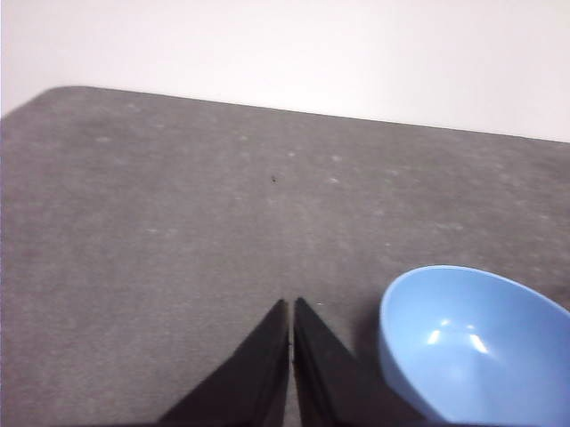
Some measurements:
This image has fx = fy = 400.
(1) My camera shows the blue bowl at (472,347); should I move up or down in this frame to point straight at it?
Solution: Down
(2) In this picture, the blue bowl at (472,347) is left of the gripper or right?
Solution: Right
